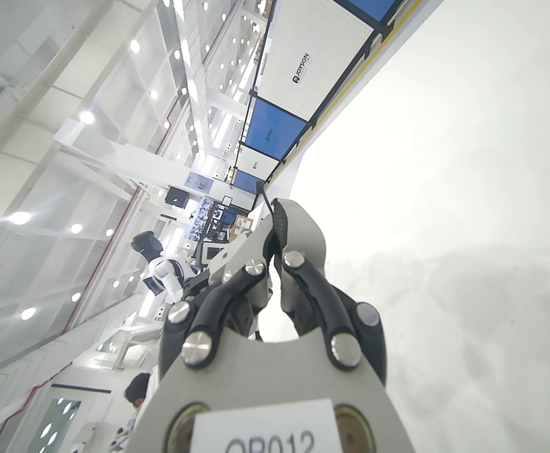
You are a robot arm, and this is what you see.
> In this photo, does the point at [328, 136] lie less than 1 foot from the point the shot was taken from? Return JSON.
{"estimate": false}
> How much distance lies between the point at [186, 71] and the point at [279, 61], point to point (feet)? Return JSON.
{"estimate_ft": 16.4}
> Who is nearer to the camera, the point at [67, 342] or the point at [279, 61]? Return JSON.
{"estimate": "point at [279, 61]"}
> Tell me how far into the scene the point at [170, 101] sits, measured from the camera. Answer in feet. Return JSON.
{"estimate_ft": 18.9}
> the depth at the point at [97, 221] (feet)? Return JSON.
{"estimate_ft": 17.6}
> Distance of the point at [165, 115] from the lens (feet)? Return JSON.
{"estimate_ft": 19.4}
